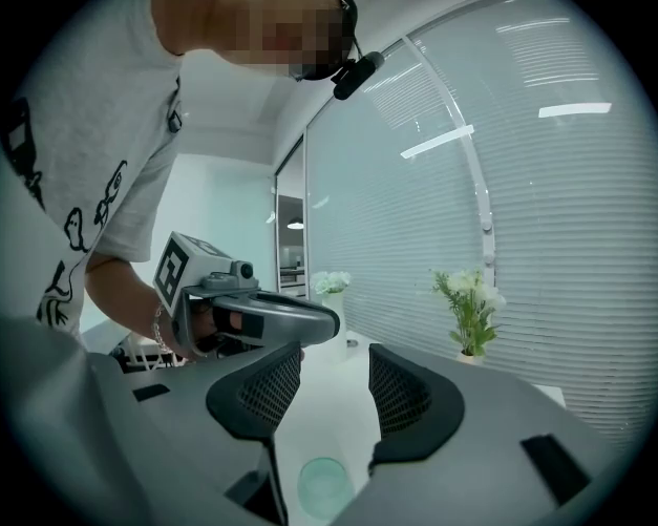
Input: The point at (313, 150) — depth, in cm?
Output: 115.9 centimeters
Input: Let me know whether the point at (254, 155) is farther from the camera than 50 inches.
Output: yes
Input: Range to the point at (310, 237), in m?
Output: 1.229 meters
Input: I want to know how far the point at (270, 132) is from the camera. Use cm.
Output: 205.6 centimeters
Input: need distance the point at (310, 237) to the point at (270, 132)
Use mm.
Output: 2210 millimeters
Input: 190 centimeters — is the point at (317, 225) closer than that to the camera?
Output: yes
